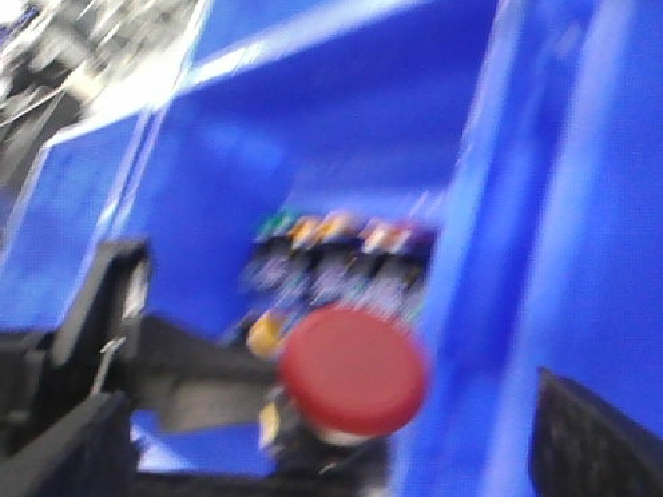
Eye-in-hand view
From the camera, how far is point column 643, row 282? A rough figure will do.
About 24 cm.

Is point column 320, row 478 more distant from the camera than 40 cm?
Nope.

Please tell me whether point column 273, row 450 or point column 520, row 128 is farther from the camera.
Point column 520, row 128.

Would point column 413, row 303 be more than 18 cm from the camera in this shot?
Yep.

Give me the range from the camera to point column 352, row 94. A rough figure will do.
About 49 cm.

Measure the straight-line distance from point column 643, row 282 to point column 413, row 303. A rough figure will do.
About 23 cm.

please estimate depth for point column 261, row 226
A rough figure will do.
About 68 cm.

How far off is point column 261, row 226 from point column 273, row 450? A rough figure will do.
About 52 cm.

